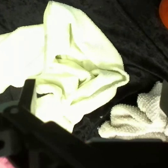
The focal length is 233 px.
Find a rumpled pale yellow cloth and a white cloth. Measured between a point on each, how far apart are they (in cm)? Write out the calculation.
Rumpled pale yellow cloth: at (54, 66), depth ≈ 37.2 cm
White cloth: at (140, 120), depth ≈ 36.2 cm
Difference across the image ≈ 15.7 cm
Depth difference = 37.2 − 36.2 = 1.0 cm
Straight-line distance = √(difference across the image² + depth difference²) = √(15.7² + 1.0²) = 15.7 cm
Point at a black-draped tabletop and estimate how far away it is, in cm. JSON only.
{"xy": [130, 4], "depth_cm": 35.7}
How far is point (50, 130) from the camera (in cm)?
9.2
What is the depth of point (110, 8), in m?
0.363
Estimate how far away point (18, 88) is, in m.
0.449
